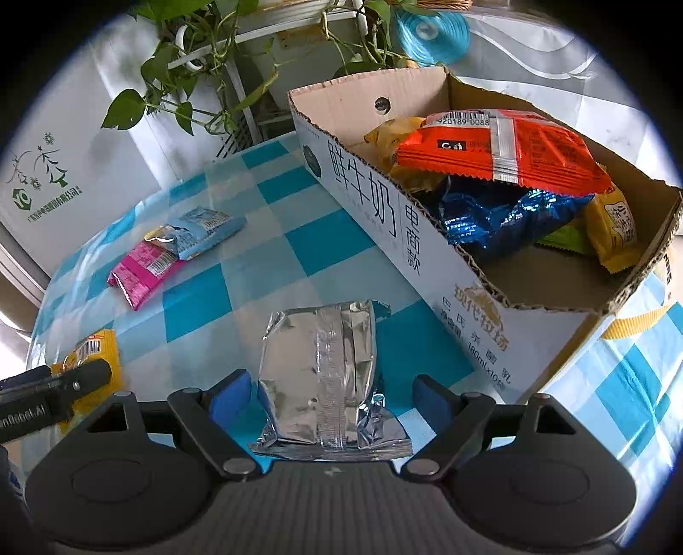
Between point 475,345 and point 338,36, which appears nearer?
point 475,345

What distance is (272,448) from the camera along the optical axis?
0.406ft

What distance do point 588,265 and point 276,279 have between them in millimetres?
221

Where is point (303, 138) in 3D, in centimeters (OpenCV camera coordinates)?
(-2.5, -13.4, 25.6)

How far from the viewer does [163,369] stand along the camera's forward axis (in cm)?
19.1

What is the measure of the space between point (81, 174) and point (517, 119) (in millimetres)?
523

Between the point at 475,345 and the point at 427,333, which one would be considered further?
the point at 427,333

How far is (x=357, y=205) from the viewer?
214 millimetres

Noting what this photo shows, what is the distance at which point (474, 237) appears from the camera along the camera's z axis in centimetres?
12.0

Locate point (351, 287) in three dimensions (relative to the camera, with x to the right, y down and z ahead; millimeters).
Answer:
(13, -2, 204)

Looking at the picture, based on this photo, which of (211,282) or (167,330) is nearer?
(167,330)

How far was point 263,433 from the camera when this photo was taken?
0.13m

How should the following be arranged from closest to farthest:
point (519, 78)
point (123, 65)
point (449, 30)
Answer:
point (123, 65) < point (449, 30) < point (519, 78)

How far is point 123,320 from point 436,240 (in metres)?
0.25

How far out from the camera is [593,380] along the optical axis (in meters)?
0.13

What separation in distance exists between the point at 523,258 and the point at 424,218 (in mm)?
97

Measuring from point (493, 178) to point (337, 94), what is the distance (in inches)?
8.39

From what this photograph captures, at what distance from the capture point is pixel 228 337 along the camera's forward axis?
0.648ft

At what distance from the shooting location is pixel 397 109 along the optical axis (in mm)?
290

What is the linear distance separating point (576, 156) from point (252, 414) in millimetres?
207

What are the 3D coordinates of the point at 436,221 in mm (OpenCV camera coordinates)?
(44, -30, 128)

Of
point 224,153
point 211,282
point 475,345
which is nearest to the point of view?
point 475,345

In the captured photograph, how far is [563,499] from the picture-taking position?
0.118 ft
